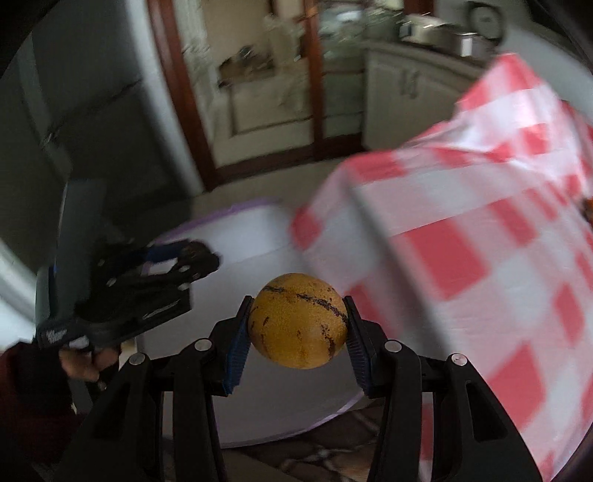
I want to know how far the surface at (238, 166) is from the camera. (Unit: centimetres) No need to be exact.
Around 153 cm

How distant is the white box near (259, 230) from the surface at (409, 304)? (Unit: centimetres) No need to be exact.
Around 29 cm

Compare the depth of the surface at (199, 352) and the white box near (259, 230). Which is farther?
The white box near (259, 230)

Okay, the surface at (398, 81) versus the surface at (348, 136): which one's closer to the camera?
The surface at (398, 81)

Does the surface at (156, 181) or the surface at (409, 304) sit farther from the camera?
The surface at (156, 181)

what depth is the surface at (258, 123) at
(Unit: centimetres) No need to be exact.
Around 200 cm

